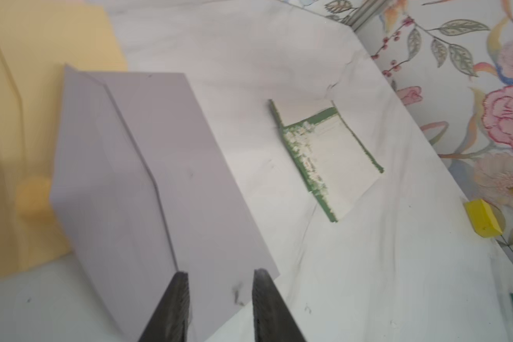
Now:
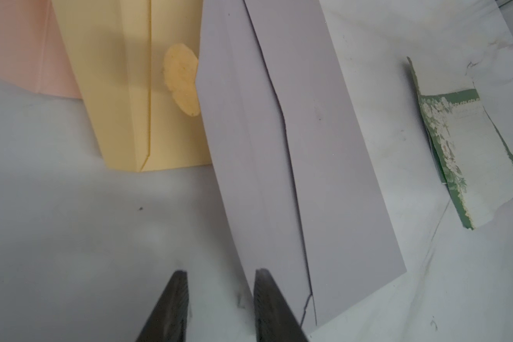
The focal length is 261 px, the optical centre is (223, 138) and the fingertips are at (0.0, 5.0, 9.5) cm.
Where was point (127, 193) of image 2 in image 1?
[12, 290]
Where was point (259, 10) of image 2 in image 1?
[127, 101]
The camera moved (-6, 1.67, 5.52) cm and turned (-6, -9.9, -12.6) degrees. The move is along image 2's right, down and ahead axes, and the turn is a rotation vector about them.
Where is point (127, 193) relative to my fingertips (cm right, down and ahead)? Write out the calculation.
In image 1: (12, 290)
Lens distortion: small
Corrected for the turn = (12, 290) rotated by (6, 9.9, 12.6) degrees = (64, 204)
Parallax in x = 64 - 127 = -63 px
Pixels from centre = 64 - 223 = -159 px
Depth = (focal length * move right - pixels from centre * move ahead) / parallax = (261 * (-6) - (-159) * 5.52) / (-63) = (-1566 - (-877.68)) / (-63) = -688.32 / (-63) = 10.9 cm
Right of the camera = (x - centre x) * depth / focal length = (127 - 223) * 10.9 / 261 = -4.0 cm
Down from the camera = (y - centre y) * depth / focal length = (193 - 138) * 10.9 / 261 = 2.3 cm
Offset = (right, down, depth) - fingertips = (-4.0, 2.3, 10.9) - (0.0, 5.0, 9.5) = (-4.0, -2.7, 1.4) cm
Is that point where the fingertips would close? no
